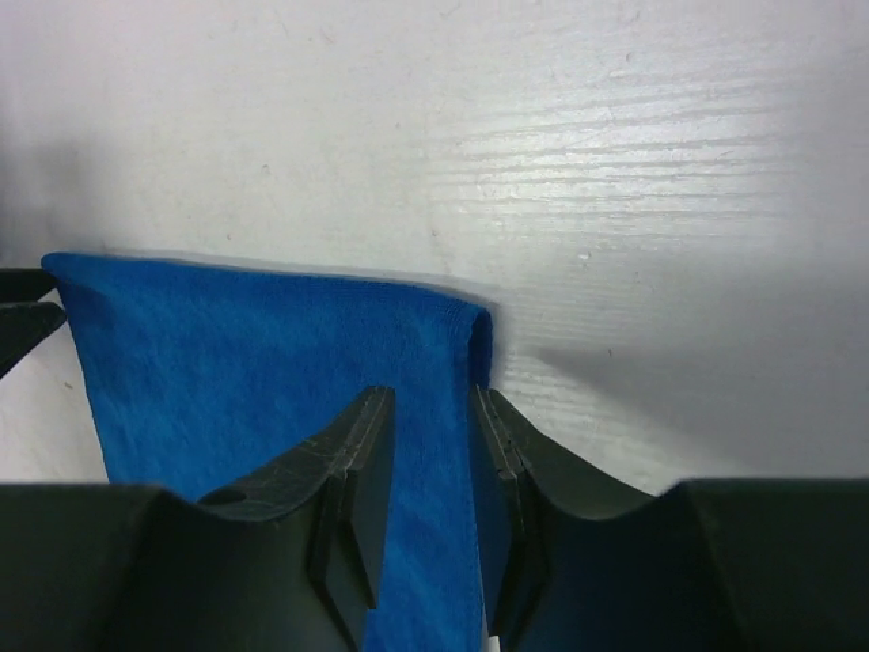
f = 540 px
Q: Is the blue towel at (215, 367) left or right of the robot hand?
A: left
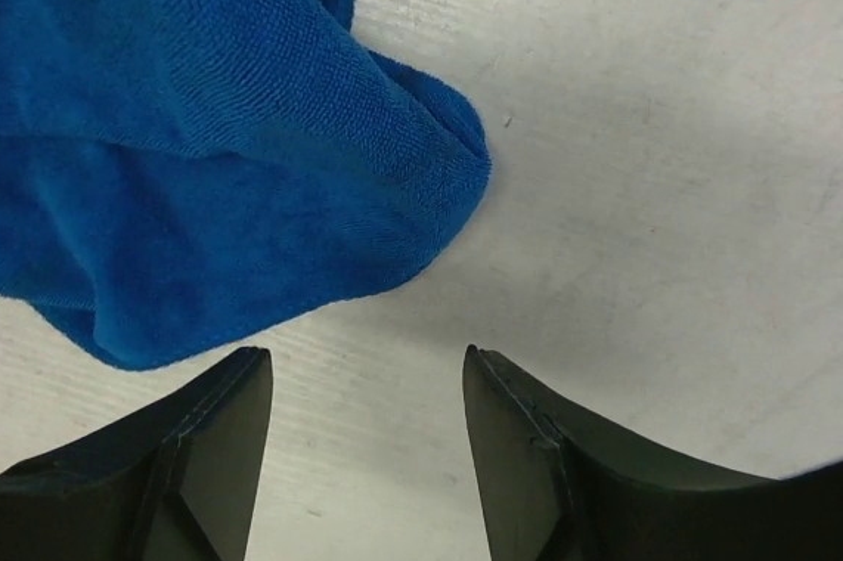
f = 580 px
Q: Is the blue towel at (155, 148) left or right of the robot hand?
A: left
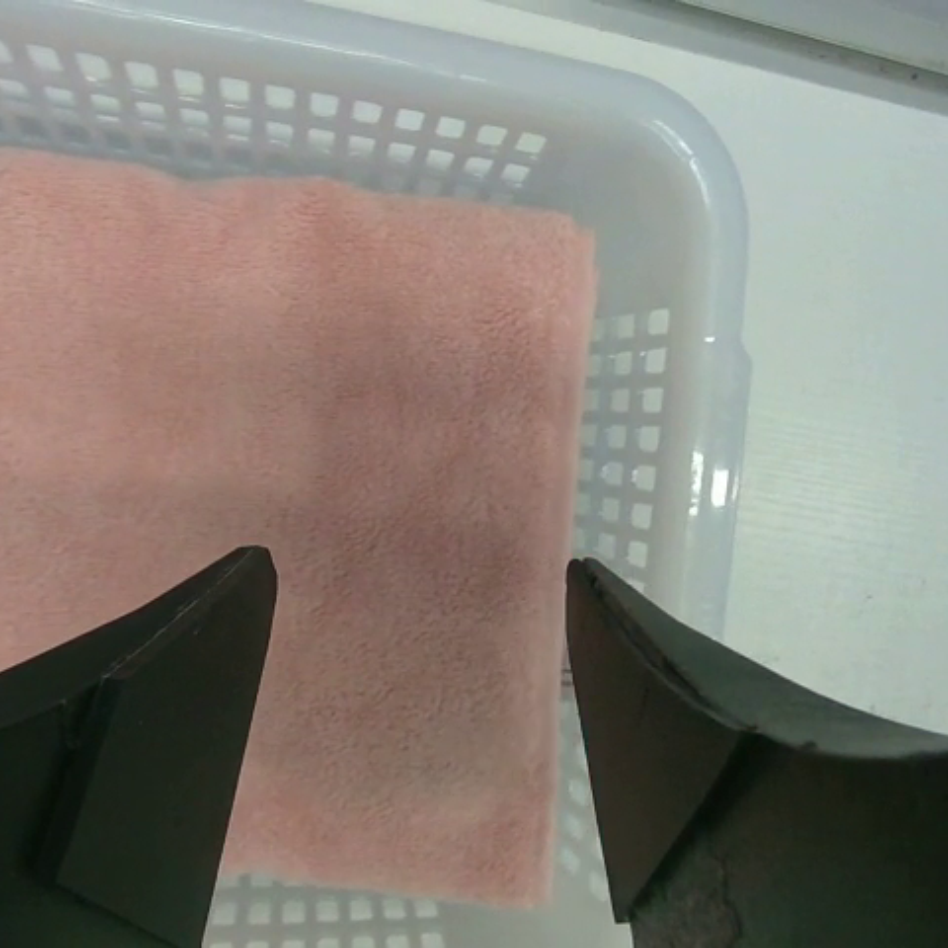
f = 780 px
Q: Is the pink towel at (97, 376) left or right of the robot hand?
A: left
